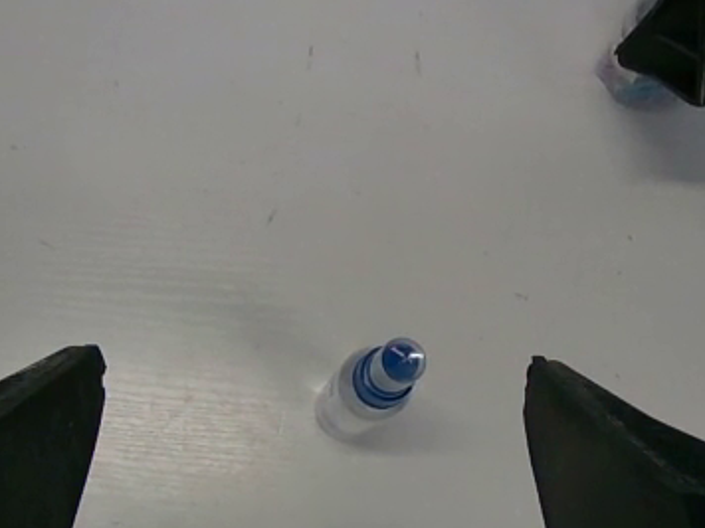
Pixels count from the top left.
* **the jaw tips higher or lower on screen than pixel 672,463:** Higher.
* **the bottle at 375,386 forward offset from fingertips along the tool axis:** 7.3 cm.
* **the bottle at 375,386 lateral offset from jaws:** 1.8 cm to the right.
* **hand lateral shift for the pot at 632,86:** 17.8 cm to the right.
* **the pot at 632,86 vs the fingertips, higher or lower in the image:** Higher.
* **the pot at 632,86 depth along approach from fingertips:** 30.5 cm.
